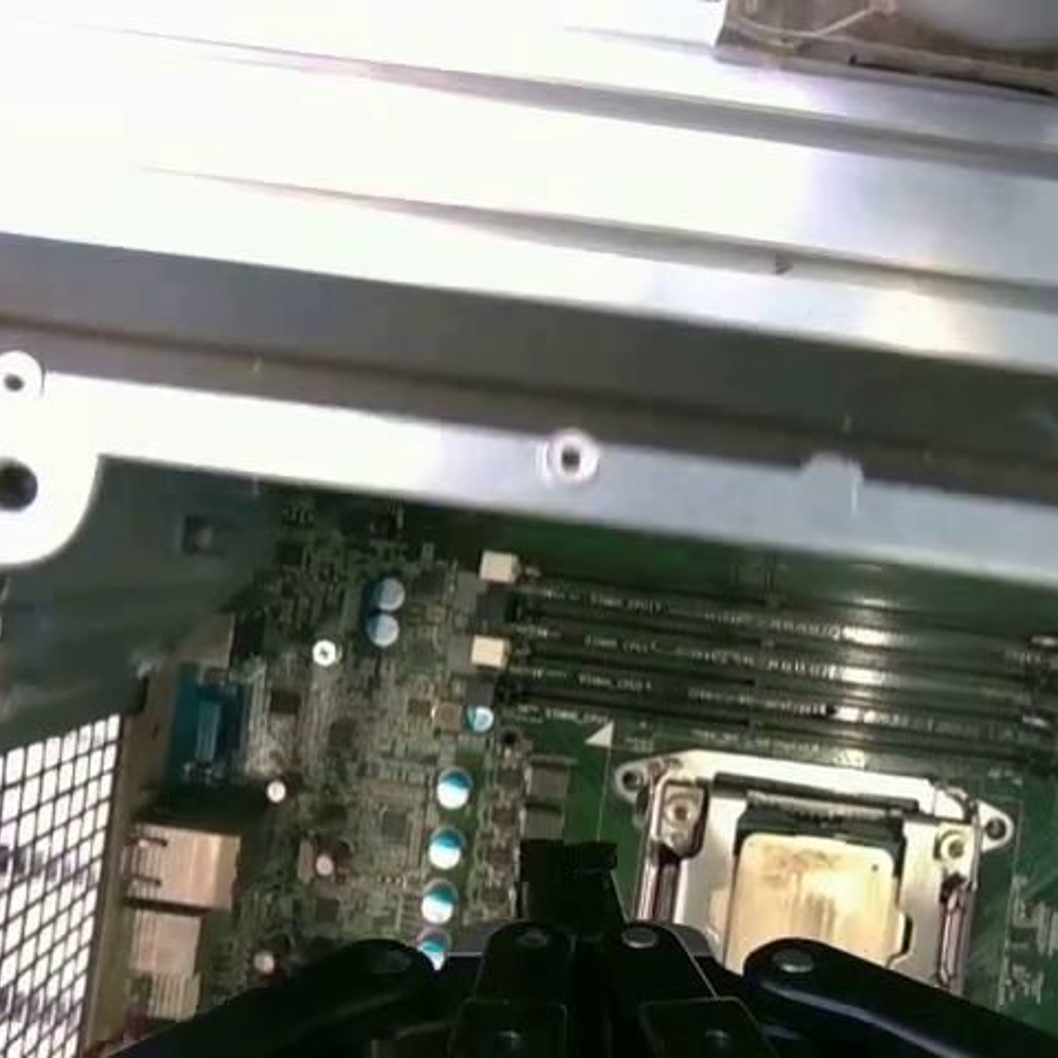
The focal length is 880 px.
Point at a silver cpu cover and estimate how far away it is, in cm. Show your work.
Location: (768, 849)
Endpoints: (644, 849), (972, 890)
Size in the image = √((972 − 644)² + (890 − 849)²) = 331 px
Actual size ≈ 8.3 cm
Distance from the camera = focal length × actual size ÷ size in the image = 880 × 8.3 ÷ 331 = 22.1 cm
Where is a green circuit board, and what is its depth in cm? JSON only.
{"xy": [358, 699], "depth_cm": 22.4}
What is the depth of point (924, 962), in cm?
21.4
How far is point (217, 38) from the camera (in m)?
0.252
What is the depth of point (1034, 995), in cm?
22.1
